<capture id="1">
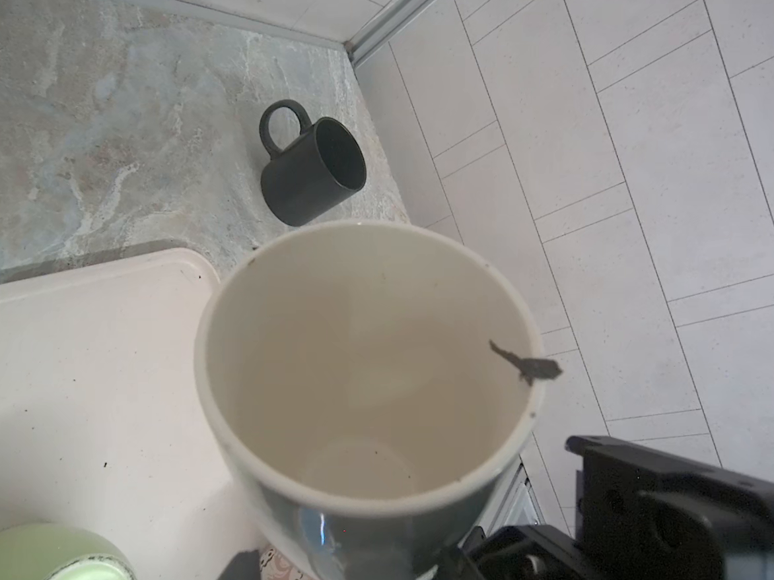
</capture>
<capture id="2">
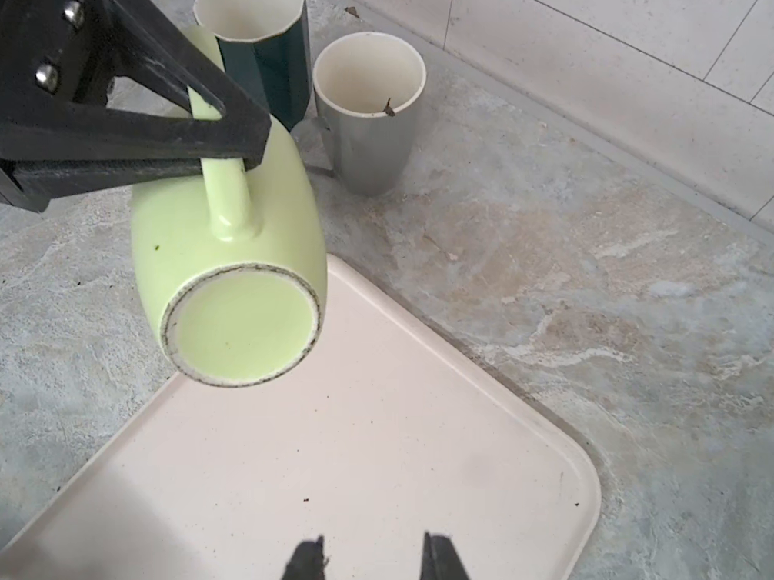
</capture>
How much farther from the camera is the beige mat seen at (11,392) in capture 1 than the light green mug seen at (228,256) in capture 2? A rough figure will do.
15 centimetres
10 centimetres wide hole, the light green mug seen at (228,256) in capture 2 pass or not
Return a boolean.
true
